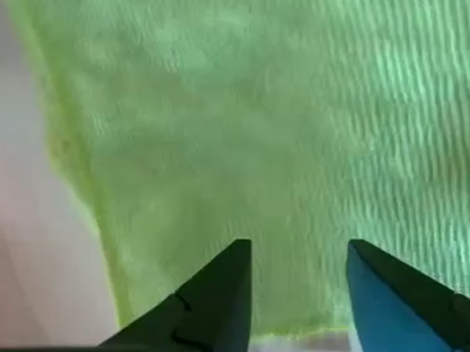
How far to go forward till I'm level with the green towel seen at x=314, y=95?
around 0.7 inches
